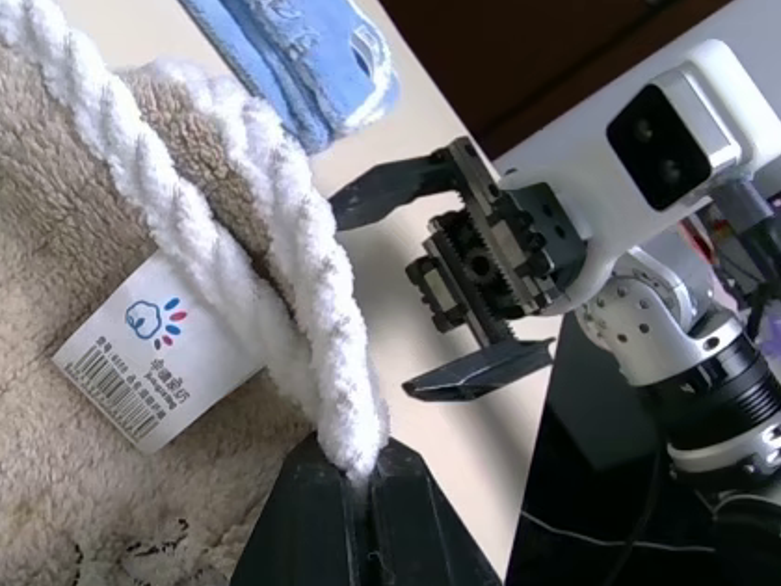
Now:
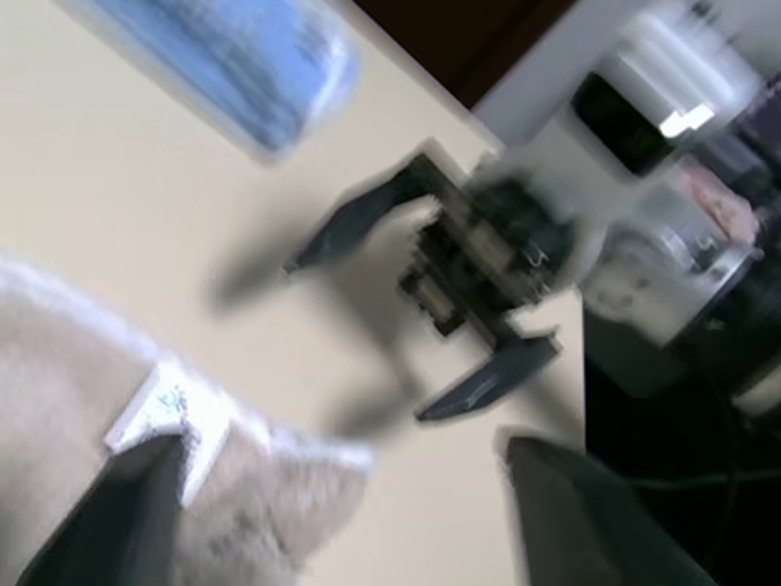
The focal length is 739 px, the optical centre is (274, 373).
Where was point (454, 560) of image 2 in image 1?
hidden
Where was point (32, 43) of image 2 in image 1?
out of view
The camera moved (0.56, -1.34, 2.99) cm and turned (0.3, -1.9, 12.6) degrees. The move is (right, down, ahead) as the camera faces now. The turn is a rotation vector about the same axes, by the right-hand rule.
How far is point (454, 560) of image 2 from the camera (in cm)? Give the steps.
In image 1: hidden, so can't triangulate
Depth ≈ 32.7 cm
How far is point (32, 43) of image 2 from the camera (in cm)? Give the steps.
In image 1: out of view, so can't triangulate
Depth ≈ 34.7 cm
